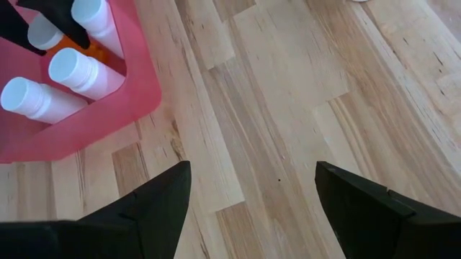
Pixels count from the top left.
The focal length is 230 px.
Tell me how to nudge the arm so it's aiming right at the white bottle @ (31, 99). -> Left by 21.2 cm, then up by 0.4 cm
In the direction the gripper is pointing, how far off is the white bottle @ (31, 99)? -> 12.8 cm
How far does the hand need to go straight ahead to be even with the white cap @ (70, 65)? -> 13.0 cm
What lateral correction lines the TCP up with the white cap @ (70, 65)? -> Left by 16.6 cm
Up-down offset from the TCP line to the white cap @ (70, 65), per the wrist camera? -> Up by 3.6 cm
